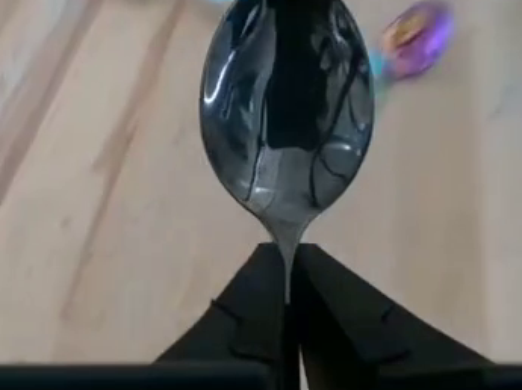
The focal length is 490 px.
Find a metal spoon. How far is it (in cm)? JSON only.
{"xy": [288, 83], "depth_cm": 10.6}
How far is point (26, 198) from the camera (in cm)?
22.9
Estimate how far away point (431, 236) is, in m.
0.248
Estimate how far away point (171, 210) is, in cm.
23.6
